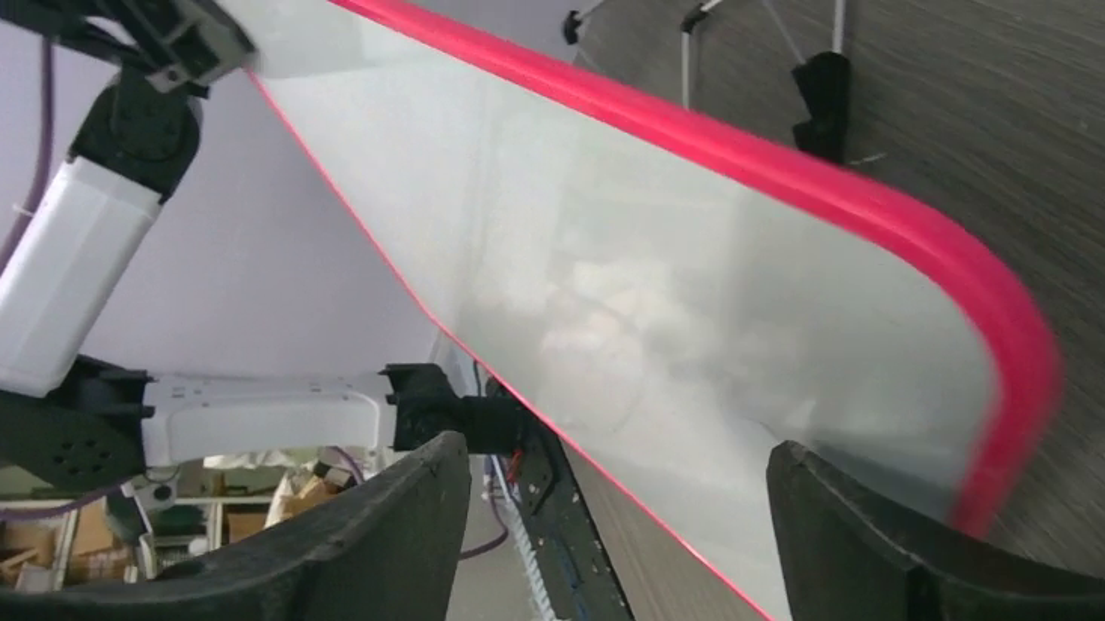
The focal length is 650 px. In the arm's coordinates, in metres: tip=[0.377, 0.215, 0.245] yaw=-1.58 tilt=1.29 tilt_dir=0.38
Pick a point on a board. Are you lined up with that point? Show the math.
Board: pixel (707, 294)
Going straight down, the gripper lands at: (1042, 479)
Error right in the image ~ 0.028 m, ignoring height (the point only appears left of the landing spot because of the viewpoint)
Error up in the image ~ 0.029 m
Image right, in the arm's axes = (cos(yaw), sin(yaw)) = (cos(-1.58), sin(-1.58)) = (-0.009, -1.000)
Image up, in the arm's axes = (-sin(yaw), cos(yaw)) = (1.000, -0.009)
Move = error right * image right + error up * image up = 0.028 * (-0.009, -1.000) + 0.029 * (1.000, -0.009) = (0.029, -0.028) m
Target = tip + move = (0.377, 0.215) + (0.029, -0.028) = (0.406, 0.187) m
Length of the move = sqrt(0.029**2 + (-0.028)**2) = 0.040 m
Lined up (within 0.02 m)? 0.040 >= 0.02, so no
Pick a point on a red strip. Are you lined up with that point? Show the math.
Red strip: pixel (840, 196)
Going straight down, the gripper lands at: (1042, 479)
Error right in the image ~ 0.070 m, ignoring height (the point only appears left of the landing spot because of the viewpoint)
Error up in the image ~ 0.031 m
Image right, in the arm's axes = (cos(yaw), sin(yaw)) = (cos(-1.58), sin(-1.58)) = (-0.009, -1.000)
Image up, in the arm's axes = (-sin(yaw), cos(yaw)) = (1.000, -0.009)
Move = error right * image right + error up * image up = 0.070 * (-0.009, -1.000) + 0.031 * (1.000, -0.009) = (0.030, -0.070) m
Target = tip + move = (0.377, 0.215) + (0.030, -0.070) = (0.407, 0.145) m
Length of the move = sqrt(0.030**2 + (-0.070)**2) = 0.076 m
Lined up (within 0.02 m)? 0.076 >= 0.02, so no
